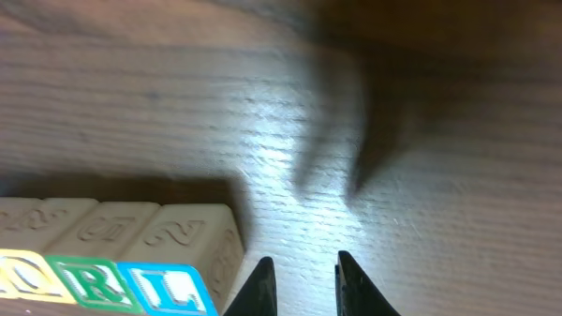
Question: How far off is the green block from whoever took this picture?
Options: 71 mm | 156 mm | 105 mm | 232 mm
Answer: 105 mm

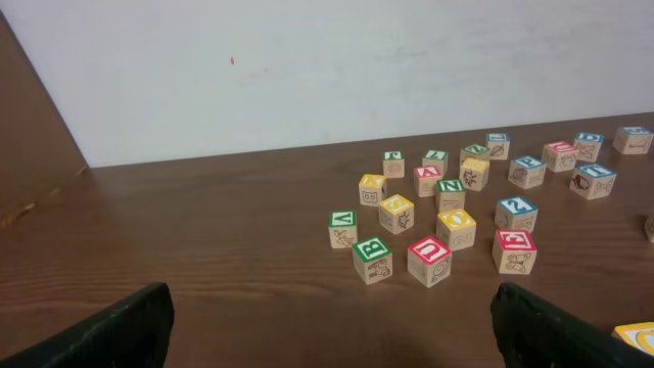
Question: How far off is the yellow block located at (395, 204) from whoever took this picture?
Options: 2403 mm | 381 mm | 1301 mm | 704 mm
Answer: 381 mm

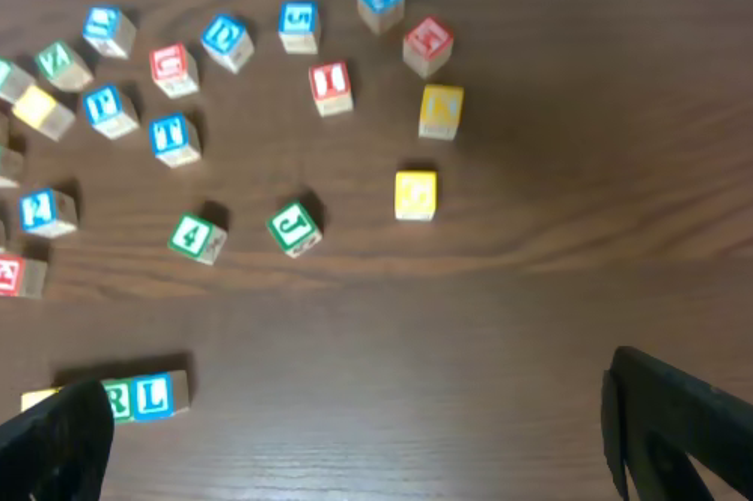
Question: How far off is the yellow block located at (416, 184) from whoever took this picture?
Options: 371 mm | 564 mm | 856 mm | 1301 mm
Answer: 371 mm

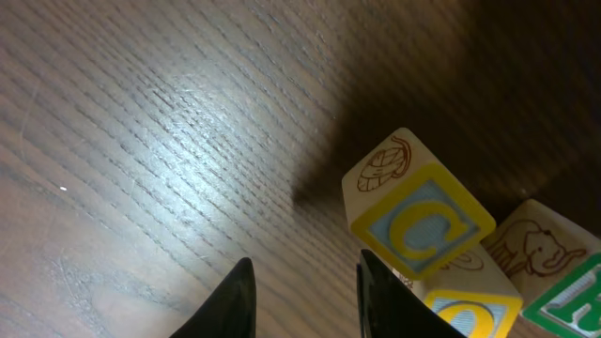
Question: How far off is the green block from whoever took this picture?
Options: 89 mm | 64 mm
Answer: 89 mm

